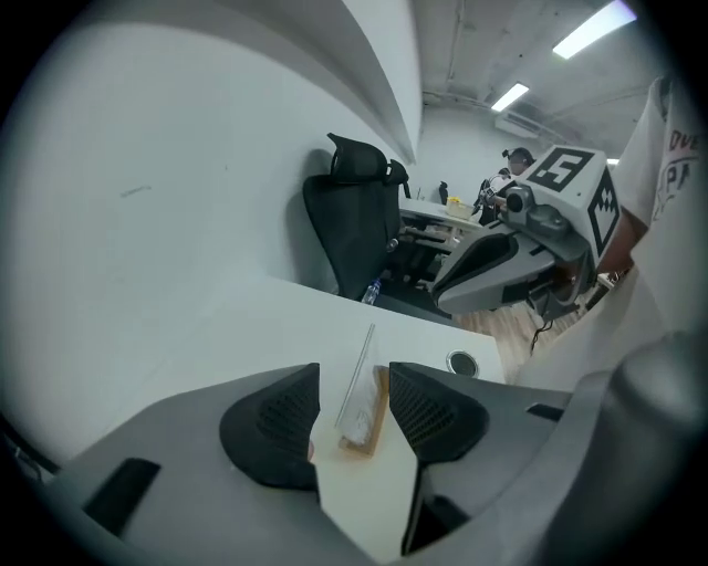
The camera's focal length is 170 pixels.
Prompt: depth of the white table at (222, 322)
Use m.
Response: 0.293

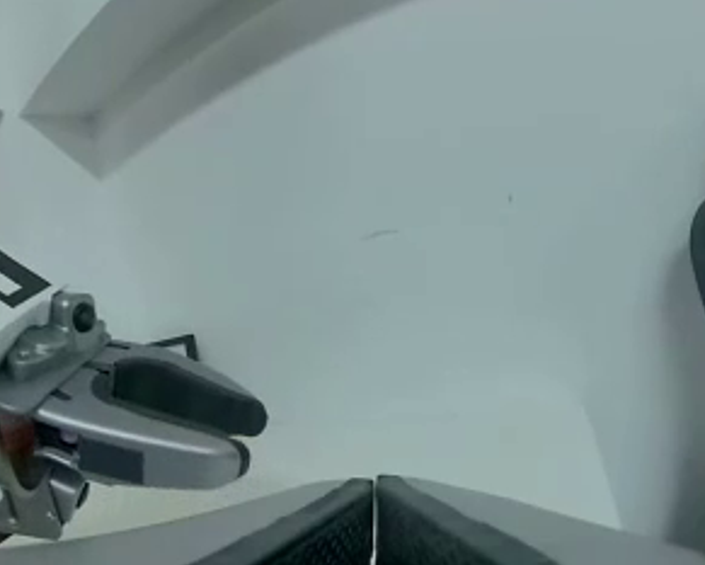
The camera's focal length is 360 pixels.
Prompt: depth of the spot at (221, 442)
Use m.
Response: 0.157

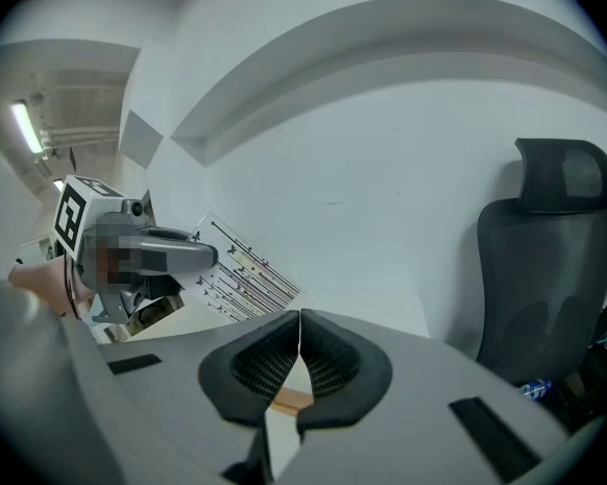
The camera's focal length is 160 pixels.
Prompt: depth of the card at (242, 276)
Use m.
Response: 0.158

